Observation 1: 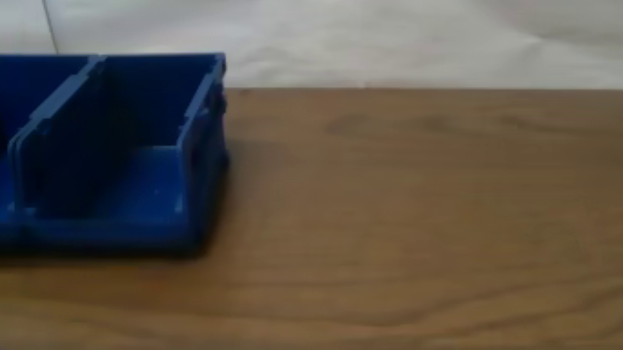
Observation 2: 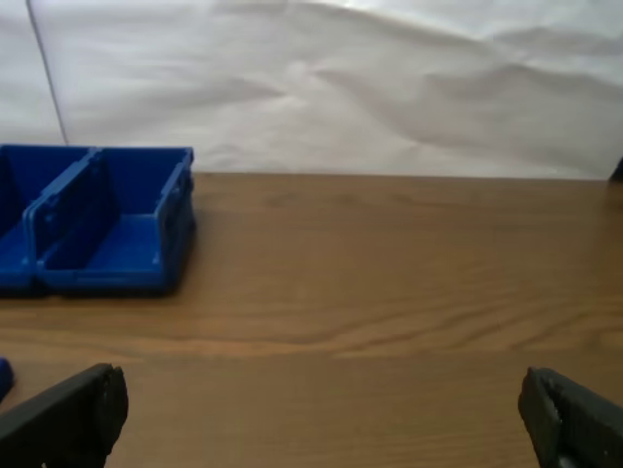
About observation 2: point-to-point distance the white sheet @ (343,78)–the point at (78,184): 33.1 centimeters
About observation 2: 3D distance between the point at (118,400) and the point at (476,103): 58.2 centimeters
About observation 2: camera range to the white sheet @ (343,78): 54.2 centimeters
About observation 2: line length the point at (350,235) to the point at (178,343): 22.1 centimeters
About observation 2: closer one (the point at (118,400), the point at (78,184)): the point at (118,400)
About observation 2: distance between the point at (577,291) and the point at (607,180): 34.6 centimeters
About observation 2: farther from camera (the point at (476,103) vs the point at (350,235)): the point at (476,103)
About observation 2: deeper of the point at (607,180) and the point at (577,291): the point at (607,180)
